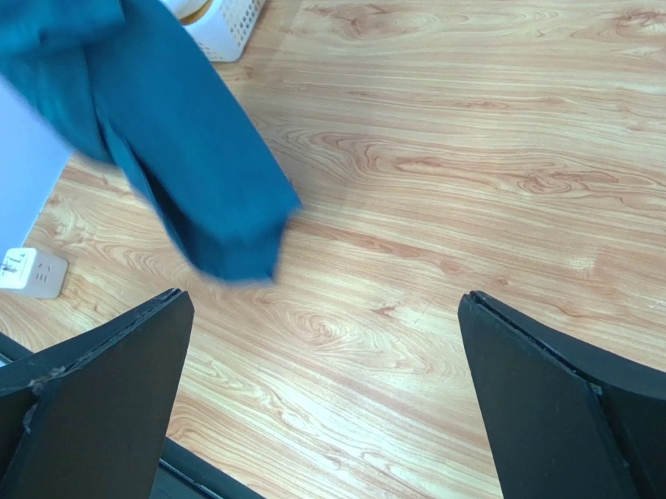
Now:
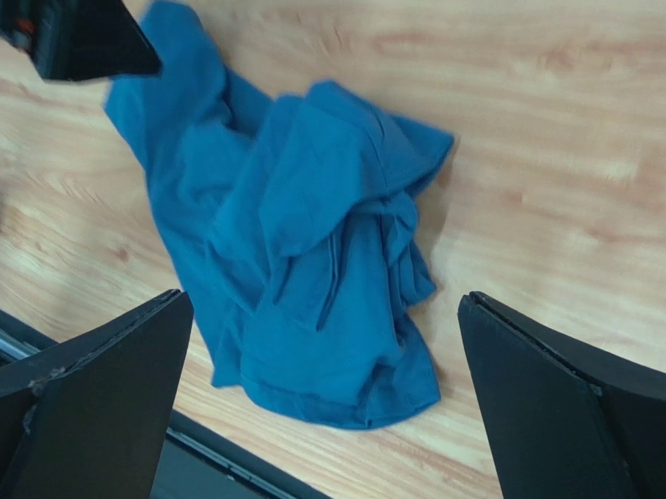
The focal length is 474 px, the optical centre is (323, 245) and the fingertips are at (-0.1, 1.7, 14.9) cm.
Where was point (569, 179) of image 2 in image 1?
[544, 269]
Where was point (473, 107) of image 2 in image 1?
[470, 213]
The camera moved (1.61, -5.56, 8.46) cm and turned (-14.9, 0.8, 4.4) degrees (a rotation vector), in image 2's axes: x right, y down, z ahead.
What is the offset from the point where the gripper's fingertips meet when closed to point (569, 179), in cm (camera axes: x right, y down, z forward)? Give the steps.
Match in image 1: (544, 269)
Lens distortion: small
Without the rotation = (544, 269) rotated by (14.9, -0.8, -4.4) degrees = (538, 127)
Parallax in y = 127 - 179 = -52 px
Pixels from centre = 127 - 245 = -118 px
Depth = (focal length × move down - pixels from centre × move ahead) / parallax = (474 × (-5.56) - (-118) × 8.46) / (-52) = (-2635.44 - (-998.28)) / (-52) = -1637.16 / (-52) = 31.5 cm
Right of the camera ≈ 16.5 cm
Down from the camera ≈ -4.4 cm
Offset = (right, down, depth) - fingertips = (16.5, -4.4, 31.5) - (-0.1, 1.7, 14.9) = (16.6, -6.1, 16.6) cm
Would the fingertips close on that exact spot? no
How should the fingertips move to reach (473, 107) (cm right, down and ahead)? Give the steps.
Match in image 1: (470, 213)
Lens distortion: small
Without the rotation = (470, 213) rotated by (14.9, -0.8, -4.4) degrees = (463, 73)
Parallax in y = 73 - 107 = -34 px
Pixels from centre = 73 - 245 = -172 px
Depth = (focal length × move down - pixels from centre × move ahead) / parallax = (474 × (-5.56) - (-172) × 8.46) / (-34) = (-2635.44 - (-1455.12)) / (-34) = -1180.32 / (-34) = 34.7 cm
Right of the camera ≈ 11.1 cm
Down from the camera ≈ -10.2 cm
Offset = (right, down, depth) - fingertips = (11.1, -10.2, 34.7) - (-0.1, 1.7, 14.9) = (11.2, -11.9, 19.8) cm
Would the fingertips close on that exact spot? no
